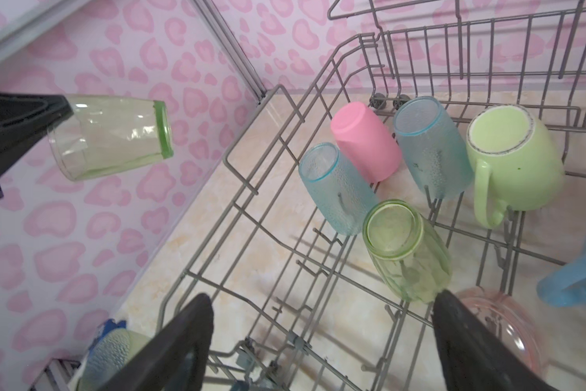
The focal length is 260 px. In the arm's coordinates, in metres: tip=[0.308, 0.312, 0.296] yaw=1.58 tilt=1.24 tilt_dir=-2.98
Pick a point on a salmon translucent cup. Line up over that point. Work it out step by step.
Salmon translucent cup: pixel (495, 312)
Where the gripper would land: (420, 380)
Error right in the picture ≈ 0.076 m
Error up in the picture ≈ 0.023 m
Picture right, in the arm's axes = (cos(yaw), sin(yaw)) = (cos(1.58), sin(1.58)) = (-0.009, 1.000)
Picture up, in the arm's axes = (-sin(yaw), cos(yaw)) = (-1.000, -0.009)
Move = error right × picture right + error up × picture up = 0.076 × (-0.009, 1.000) + 0.023 × (-1.000, -0.009) = (-0.024, 0.076) m
Goal = tip + move = (0.308, 0.312) + (-0.024, 0.076) = (0.284, 0.388) m
Distance to move = √((-0.024)² + 0.076²) = 0.080 m
Lined up already (within 0.02 m)? 0.080 ≥ 0.02, so no
